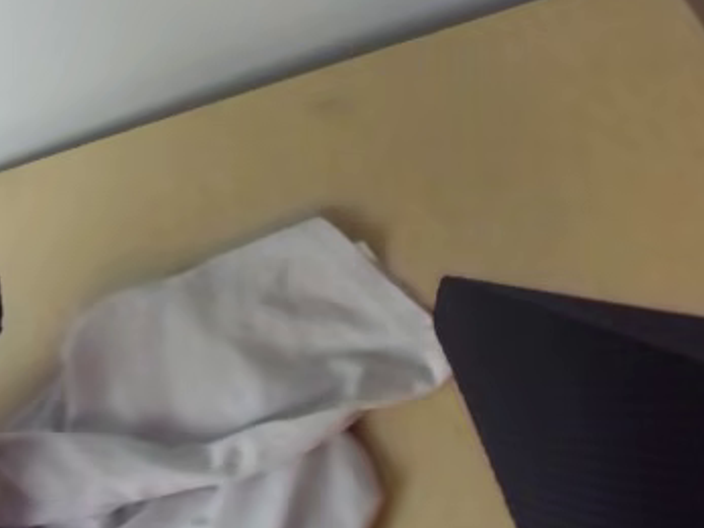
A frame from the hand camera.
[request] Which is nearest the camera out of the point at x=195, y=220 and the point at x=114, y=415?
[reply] point at x=114, y=415
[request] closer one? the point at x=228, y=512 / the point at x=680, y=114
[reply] point at x=228, y=512
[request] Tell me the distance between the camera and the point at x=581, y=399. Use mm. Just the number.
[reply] 78
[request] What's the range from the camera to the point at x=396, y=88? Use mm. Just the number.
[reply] 532
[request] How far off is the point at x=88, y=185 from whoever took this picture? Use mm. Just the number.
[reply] 556
